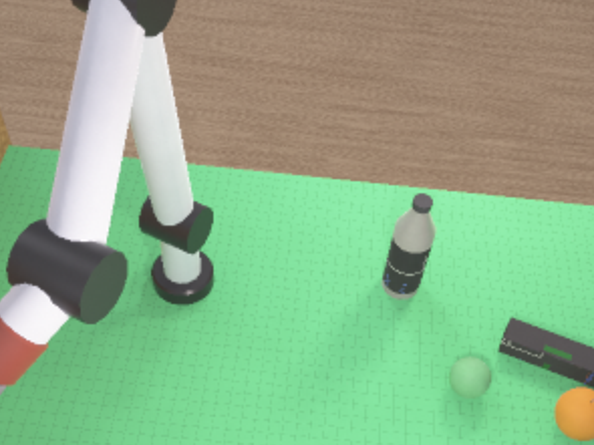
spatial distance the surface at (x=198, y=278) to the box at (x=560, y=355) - 59 cm
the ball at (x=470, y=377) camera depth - 112 cm
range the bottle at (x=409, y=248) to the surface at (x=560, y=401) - 32 cm
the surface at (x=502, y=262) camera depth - 134 cm
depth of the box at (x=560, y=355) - 117 cm
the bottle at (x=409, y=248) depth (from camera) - 118 cm
